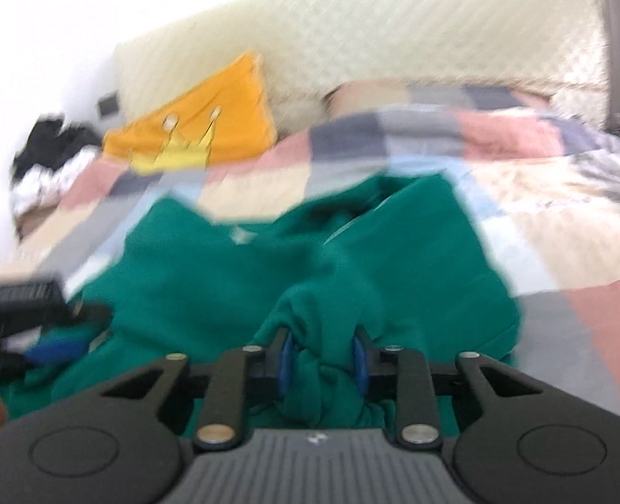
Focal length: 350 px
what depth is point (161,56) at
In cm, please. Reply in plain English. Maybe 100.5 centimeters.
From the camera, how far is point (55,74) in cm? Reply in plain English. 113.2 centimeters, roughly.
Can you tell how far point (469,87) is from the camera in cm? Reply in plain English. Estimated at 87.0 centimeters.
Does point (424,159) fall at a range of less than 100 centimeters from the camera? yep
Give me the range from the camera to point (73,185). In cm, please. Reply in plain English. Around 84.8 centimeters.
How far does point (506,109) lie from the point of view of this shot in cm? Reply in plain English. Close to 76.2 centimeters.
Find the distance between point (131,179) and point (161,56). In cm, please. Reply in plain English. It comes to 51.7 centimeters.
